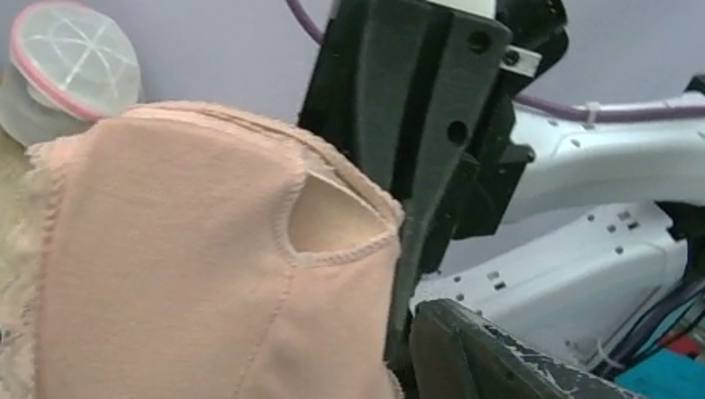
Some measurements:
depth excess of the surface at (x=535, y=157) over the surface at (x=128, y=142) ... 0.256 m
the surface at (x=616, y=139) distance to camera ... 0.432 m
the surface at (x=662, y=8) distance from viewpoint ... 0.661 m
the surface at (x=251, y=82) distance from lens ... 0.788 m
